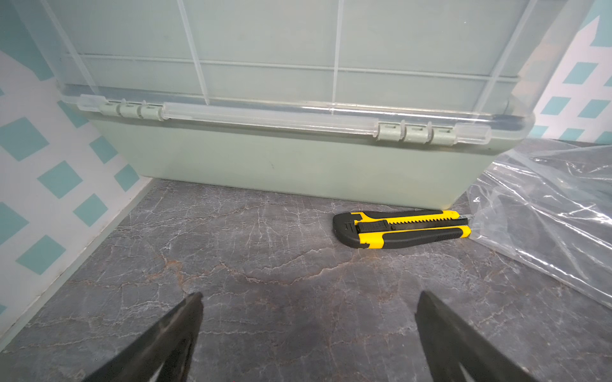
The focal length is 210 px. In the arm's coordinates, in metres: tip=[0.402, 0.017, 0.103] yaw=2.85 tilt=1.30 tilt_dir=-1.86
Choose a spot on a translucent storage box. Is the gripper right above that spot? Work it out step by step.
Translucent storage box: pixel (358, 100)
Where the gripper would land: (308, 357)
Offset right in the picture ~ 0.038 m
Offset up in the picture ~ 0.125 m
Picture right, in the arm's axes = (cos(yaw), sin(yaw)) = (cos(2.85), sin(2.85)) = (-0.958, 0.287)
Picture up, in the arm's axes = (-sin(yaw), cos(yaw)) = (-0.287, -0.958)
Move = offset right * picture right + offset up * picture up = 0.038 * (-0.958, 0.287) + 0.125 * (-0.287, -0.958) = (-0.072, -0.109) m
Target = tip + move = (0.402, 0.017) + (-0.072, -0.109) = (0.330, -0.092) m
Distance to move = sqrt((-0.072)**2 + (-0.109)**2) = 0.131 m
Lined up (within 0.02 m)? 0.131 >= 0.02, so no
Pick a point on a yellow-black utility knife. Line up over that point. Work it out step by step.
Yellow-black utility knife: pixel (364, 229)
Where the gripper would land: (308, 357)
Offset right in the picture ~ 0.056 m
Offset up in the picture ~ 0.093 m
Picture right, in the arm's axes = (cos(yaw), sin(yaw)) = (cos(2.85), sin(2.85)) = (-0.958, 0.287)
Picture up, in the arm's axes = (-sin(yaw), cos(yaw)) = (-0.287, -0.958)
Move = offset right * picture right + offset up * picture up = 0.056 * (-0.958, 0.287) + 0.093 * (-0.287, -0.958) = (-0.080, -0.073) m
Target = tip + move = (0.402, 0.017) + (-0.080, -0.073) = (0.322, -0.056) m
Distance to move = sqrt((-0.080)**2 + (-0.073)**2) = 0.108 m
Already lined up (within 0.02 m)? 0.108 >= 0.02, so no
